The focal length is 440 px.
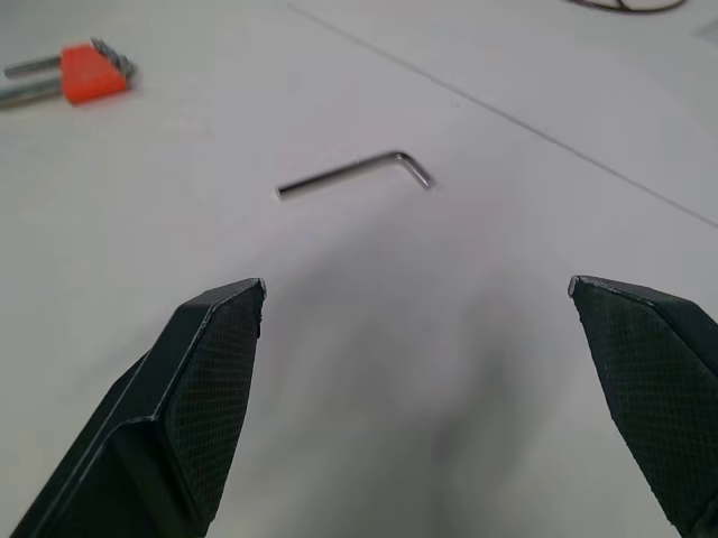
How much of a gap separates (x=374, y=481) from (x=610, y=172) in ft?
0.64

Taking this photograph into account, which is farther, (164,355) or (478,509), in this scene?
(478,509)

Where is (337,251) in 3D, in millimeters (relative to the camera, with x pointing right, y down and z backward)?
(-7, -6, -177)

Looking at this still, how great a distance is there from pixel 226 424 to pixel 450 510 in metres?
0.08

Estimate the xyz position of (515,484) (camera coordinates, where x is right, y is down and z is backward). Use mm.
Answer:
(46, 62, -126)

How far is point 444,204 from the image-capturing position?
0.656 feet

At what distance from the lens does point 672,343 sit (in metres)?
0.07

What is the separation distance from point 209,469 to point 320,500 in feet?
0.17

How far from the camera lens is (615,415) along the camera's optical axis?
8.4 cm

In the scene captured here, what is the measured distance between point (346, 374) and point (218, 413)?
0.230 feet

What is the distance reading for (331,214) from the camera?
0.19m

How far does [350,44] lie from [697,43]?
9.82 inches

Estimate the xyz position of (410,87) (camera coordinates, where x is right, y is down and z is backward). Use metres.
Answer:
(0.032, -0.103, -0.253)

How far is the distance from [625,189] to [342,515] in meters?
0.20

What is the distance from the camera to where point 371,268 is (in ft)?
0.57

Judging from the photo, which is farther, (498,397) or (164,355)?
(498,397)

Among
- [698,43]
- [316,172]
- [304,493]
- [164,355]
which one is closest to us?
[164,355]

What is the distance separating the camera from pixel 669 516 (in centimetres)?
6.9

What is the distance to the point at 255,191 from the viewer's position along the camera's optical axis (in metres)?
0.20

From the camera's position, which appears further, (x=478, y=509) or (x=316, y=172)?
(x=316, y=172)

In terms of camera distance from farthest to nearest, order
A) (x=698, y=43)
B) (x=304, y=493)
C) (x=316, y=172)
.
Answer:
(x=698, y=43)
(x=316, y=172)
(x=304, y=493)

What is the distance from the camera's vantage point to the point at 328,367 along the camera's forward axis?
0.14 m

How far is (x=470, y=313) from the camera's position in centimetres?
16.1
